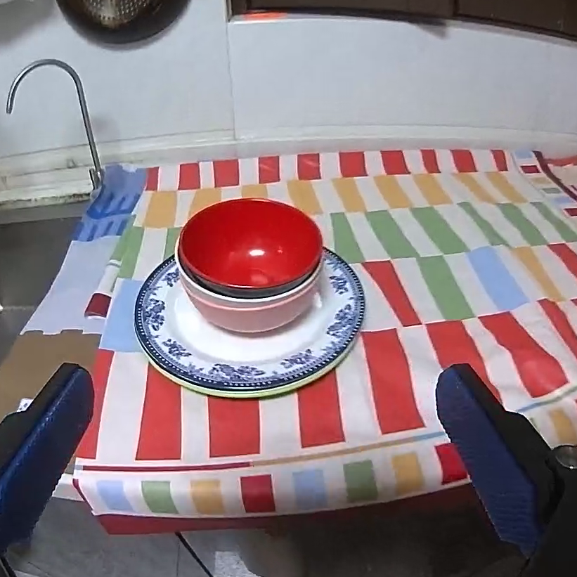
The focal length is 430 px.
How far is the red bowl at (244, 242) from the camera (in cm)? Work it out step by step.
Actual size ≈ 12.3 cm
Edge pixels: (179, 243), (322, 243)
Apparent size = 322 − 179 = 143 px
Depth = focal length × actual size / apparent size = 430 × 12.3 / 143 = 37.0 cm
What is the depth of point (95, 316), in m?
0.434
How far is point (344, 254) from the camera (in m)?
0.511
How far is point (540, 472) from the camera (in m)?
0.061
